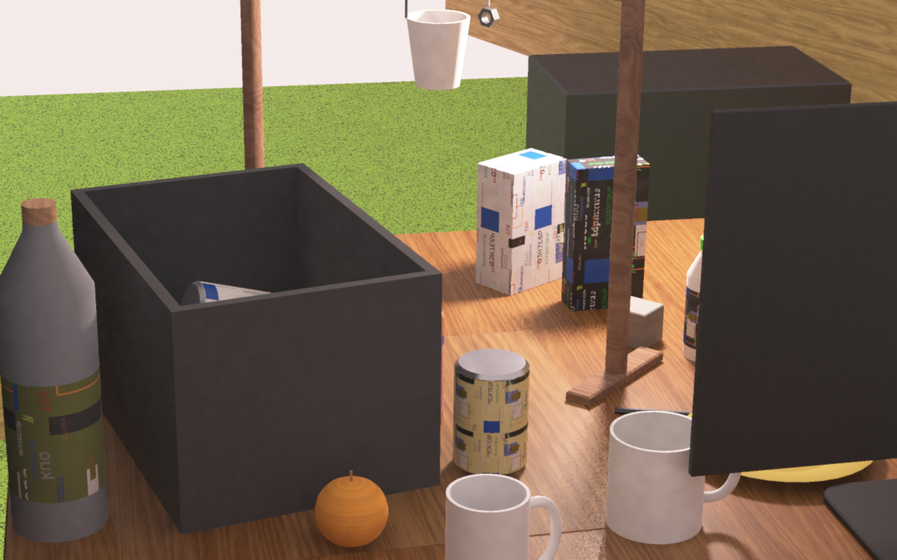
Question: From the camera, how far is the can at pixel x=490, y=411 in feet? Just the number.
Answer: 5.9

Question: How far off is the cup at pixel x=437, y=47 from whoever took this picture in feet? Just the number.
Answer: 6.7

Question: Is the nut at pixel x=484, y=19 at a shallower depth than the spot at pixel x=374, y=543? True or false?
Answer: false

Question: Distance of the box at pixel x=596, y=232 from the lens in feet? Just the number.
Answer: 7.2

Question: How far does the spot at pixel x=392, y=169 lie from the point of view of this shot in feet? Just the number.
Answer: 18.2

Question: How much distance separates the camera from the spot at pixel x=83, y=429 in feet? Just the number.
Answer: 5.4

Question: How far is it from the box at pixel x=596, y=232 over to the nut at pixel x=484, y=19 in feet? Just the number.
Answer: 1.1

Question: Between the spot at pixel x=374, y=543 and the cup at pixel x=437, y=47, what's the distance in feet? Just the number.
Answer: 2.0

